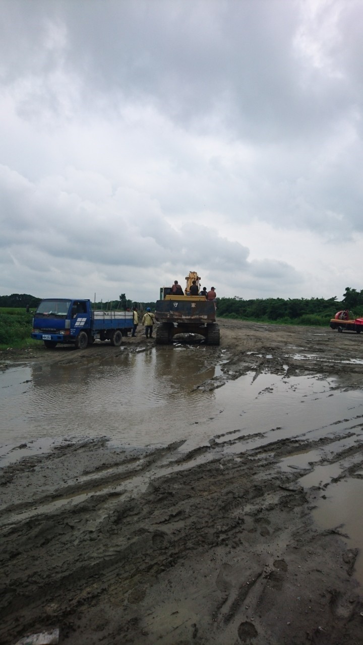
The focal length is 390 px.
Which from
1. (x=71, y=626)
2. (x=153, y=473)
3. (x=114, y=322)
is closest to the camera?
(x=71, y=626)

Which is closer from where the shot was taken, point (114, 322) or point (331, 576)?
point (331, 576)

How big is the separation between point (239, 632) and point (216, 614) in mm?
166

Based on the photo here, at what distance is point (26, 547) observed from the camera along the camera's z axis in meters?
2.79

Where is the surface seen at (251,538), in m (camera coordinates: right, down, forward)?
(0.53, 1.64, 2.99)

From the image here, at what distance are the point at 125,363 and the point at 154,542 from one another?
9.59 m

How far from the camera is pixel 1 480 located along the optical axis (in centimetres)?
391

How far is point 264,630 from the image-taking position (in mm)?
2166

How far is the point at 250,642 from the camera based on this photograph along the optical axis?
2.09m

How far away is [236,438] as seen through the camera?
208 inches

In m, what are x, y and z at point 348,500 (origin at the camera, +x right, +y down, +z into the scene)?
(1.55, 1.64, 3.64)

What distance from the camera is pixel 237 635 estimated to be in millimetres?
2137

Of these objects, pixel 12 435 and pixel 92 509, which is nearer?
pixel 92 509

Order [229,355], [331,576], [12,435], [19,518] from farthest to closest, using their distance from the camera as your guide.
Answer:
[229,355], [12,435], [19,518], [331,576]

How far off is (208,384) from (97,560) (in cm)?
646

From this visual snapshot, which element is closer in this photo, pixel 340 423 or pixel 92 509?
pixel 92 509

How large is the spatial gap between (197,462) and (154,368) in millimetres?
6799

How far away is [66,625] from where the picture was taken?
2176 millimetres

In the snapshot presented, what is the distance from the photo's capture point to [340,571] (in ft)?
8.70

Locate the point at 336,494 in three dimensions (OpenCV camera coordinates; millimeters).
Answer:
(1481, 1640, 3764)

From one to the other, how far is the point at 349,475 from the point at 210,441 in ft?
5.62

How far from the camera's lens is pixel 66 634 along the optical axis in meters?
2.12

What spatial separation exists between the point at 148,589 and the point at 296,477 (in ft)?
7.17
